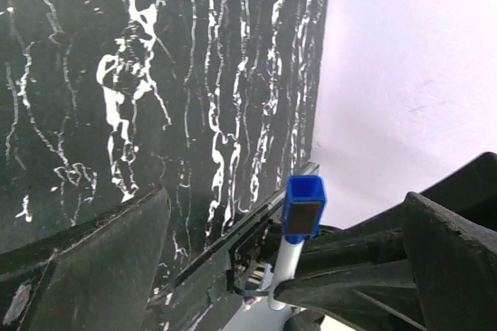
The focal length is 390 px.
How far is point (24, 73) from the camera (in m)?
0.20
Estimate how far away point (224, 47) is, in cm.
39.0
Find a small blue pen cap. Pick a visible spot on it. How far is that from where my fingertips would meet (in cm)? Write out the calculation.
Where the fingertips would meet: at (282, 198), depth ≈ 14.9 cm
Small blue pen cap: at (306, 194), depth ≈ 13.7 cm
Ahead = object depth - fingertip depth = 13.7 - 14.9 = -1.2 cm
Right of the fingertips ≈ 0.9 cm
Down from the fingertips ≈ -0.3 cm
Straight-line distance = √(ahead² + right² + down²) = √((-1.2)² + 0.9² + (-0.3)²) = 1.5 cm
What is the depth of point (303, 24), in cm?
60.4
